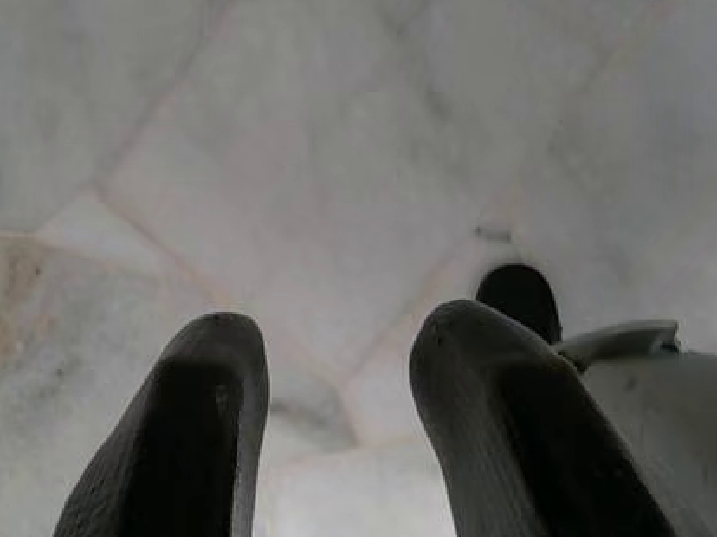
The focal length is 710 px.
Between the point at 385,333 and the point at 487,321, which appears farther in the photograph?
the point at 385,333

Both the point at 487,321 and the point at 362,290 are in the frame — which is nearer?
the point at 487,321

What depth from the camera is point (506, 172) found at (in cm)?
67.1

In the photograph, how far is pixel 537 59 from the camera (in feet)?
2.20

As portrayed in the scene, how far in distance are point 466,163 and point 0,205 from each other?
1.616 ft

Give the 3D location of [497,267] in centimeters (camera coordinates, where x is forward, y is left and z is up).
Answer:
(66.9, -13.0, 0.1)

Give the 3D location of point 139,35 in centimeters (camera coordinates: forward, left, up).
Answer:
(70.7, 22.7, 24.2)

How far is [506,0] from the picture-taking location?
67.4 cm

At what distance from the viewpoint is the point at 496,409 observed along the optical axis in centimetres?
7.1

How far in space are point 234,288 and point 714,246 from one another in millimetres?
449

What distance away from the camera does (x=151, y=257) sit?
0.70 m

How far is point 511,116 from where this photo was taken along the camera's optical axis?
0.67 meters

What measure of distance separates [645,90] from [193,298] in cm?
47.2

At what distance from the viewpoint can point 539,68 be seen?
67.1 centimetres

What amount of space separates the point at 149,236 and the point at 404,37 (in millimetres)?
321

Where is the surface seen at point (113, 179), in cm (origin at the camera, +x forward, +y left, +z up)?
(70.6, 25.5, 9.3)

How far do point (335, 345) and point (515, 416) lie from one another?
62.5cm

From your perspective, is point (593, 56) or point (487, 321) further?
point (593, 56)

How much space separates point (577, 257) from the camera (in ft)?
2.19

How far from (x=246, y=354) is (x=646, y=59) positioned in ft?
2.21

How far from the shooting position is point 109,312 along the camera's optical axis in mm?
705
